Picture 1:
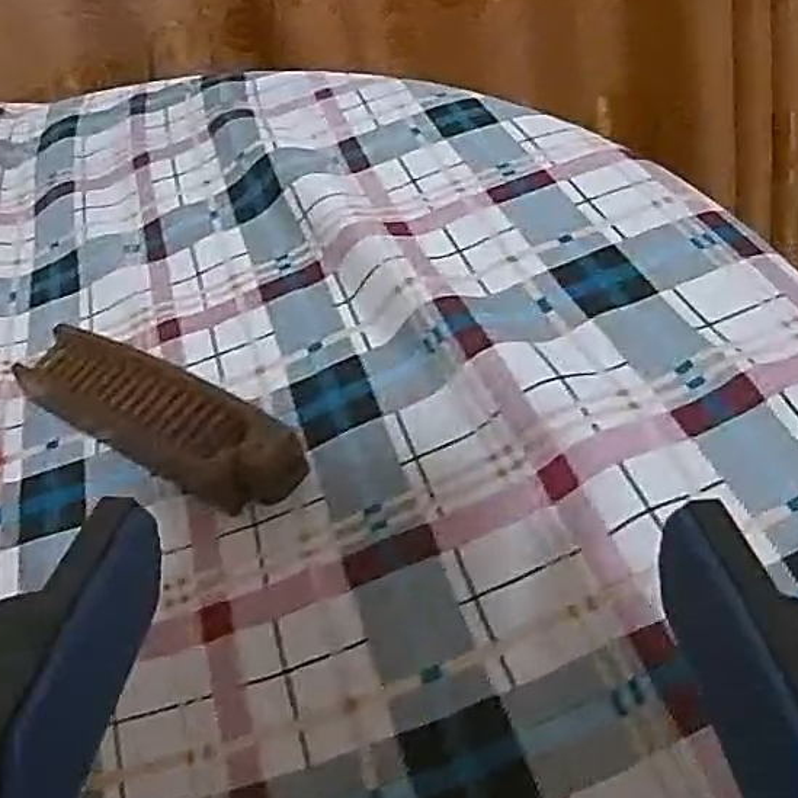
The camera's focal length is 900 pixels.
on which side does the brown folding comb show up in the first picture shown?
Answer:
Left.
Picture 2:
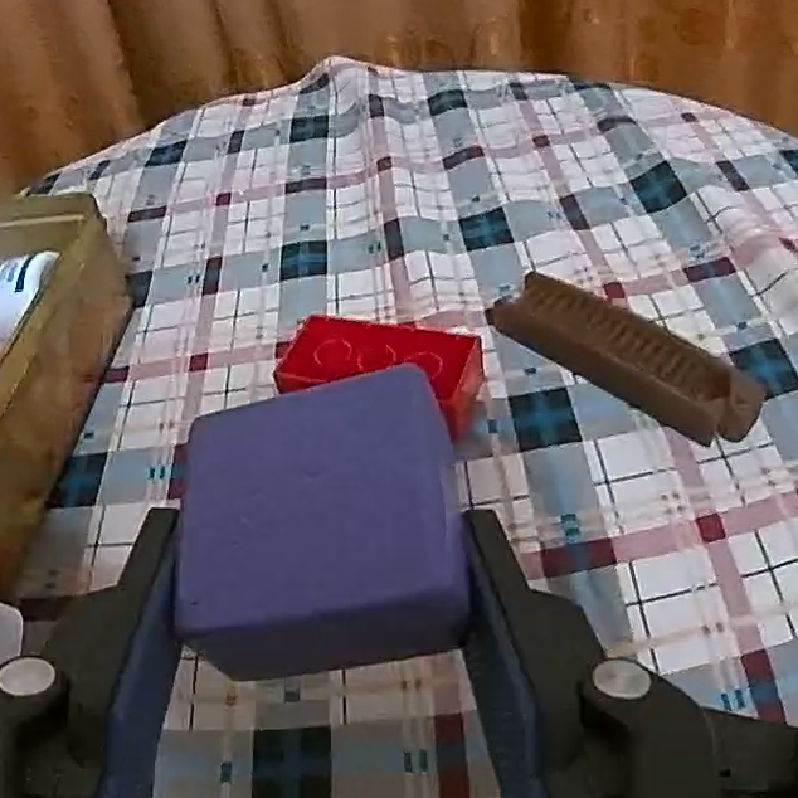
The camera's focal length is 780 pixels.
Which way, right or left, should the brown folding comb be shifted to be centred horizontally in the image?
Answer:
Left.
